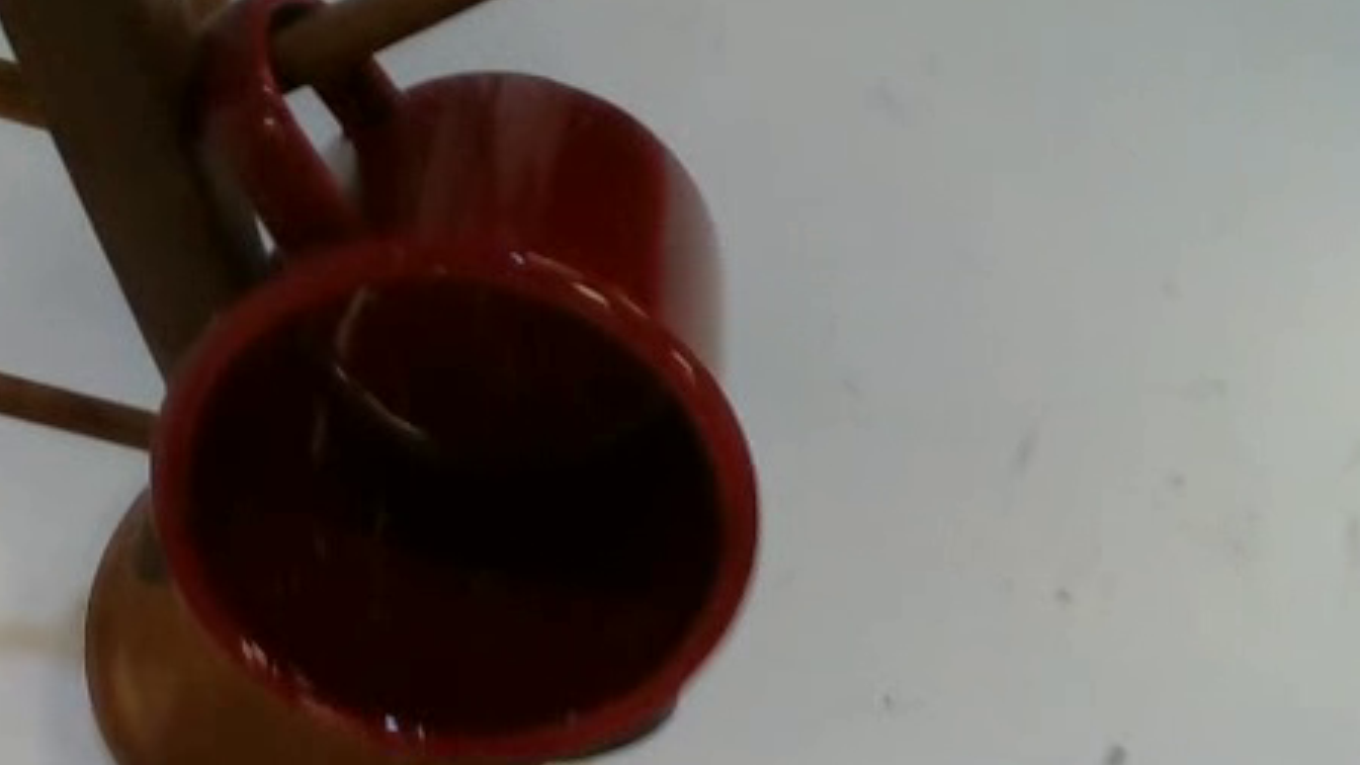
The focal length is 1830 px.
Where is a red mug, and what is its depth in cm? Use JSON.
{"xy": [453, 472], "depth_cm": 38.1}
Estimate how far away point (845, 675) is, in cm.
53.4
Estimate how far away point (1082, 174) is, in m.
0.592
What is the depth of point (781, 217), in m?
0.595
